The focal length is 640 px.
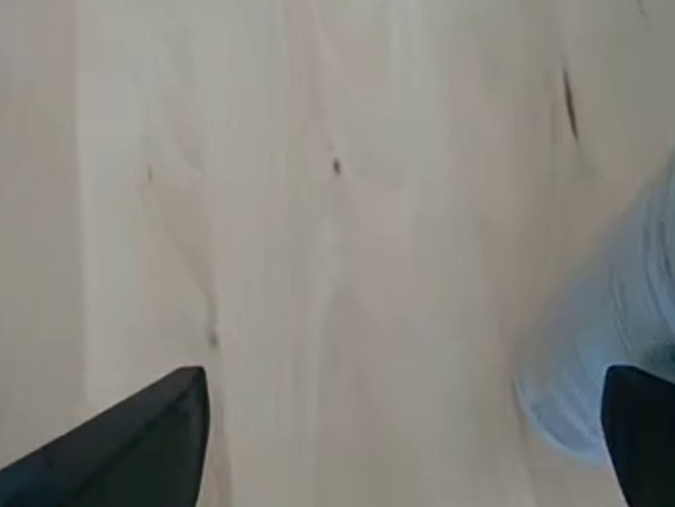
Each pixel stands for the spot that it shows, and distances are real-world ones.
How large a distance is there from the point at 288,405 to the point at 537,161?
123mm

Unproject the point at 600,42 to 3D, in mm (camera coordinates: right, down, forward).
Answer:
(100, -80, 245)

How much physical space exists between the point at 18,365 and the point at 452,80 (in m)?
0.188

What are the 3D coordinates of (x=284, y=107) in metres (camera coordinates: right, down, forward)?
(-0.020, -0.055, 0.248)

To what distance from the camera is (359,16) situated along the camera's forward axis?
259 mm

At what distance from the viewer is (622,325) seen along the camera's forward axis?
11.2 cm

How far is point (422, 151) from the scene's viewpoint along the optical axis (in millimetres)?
237

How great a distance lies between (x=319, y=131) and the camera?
0.243 metres

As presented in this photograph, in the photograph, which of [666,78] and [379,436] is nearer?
[379,436]

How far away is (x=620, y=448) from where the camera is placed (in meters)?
0.098

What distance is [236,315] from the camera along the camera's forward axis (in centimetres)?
22.2

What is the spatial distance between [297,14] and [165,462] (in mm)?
218

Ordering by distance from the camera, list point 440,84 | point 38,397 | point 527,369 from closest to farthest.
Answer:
point 527,369 → point 38,397 → point 440,84

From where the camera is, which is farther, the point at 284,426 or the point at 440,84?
the point at 440,84

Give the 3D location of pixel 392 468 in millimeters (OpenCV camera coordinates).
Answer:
(18, 68, 201)

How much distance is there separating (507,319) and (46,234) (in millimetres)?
169

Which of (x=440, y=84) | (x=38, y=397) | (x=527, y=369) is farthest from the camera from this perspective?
(x=440, y=84)

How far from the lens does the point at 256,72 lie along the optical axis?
0.254 m

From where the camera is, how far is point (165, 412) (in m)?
0.082

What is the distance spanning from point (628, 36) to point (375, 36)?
0.097 m

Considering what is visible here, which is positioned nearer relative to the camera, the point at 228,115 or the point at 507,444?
the point at 507,444

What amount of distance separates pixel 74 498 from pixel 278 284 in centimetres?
16.4

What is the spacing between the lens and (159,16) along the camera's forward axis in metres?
0.267
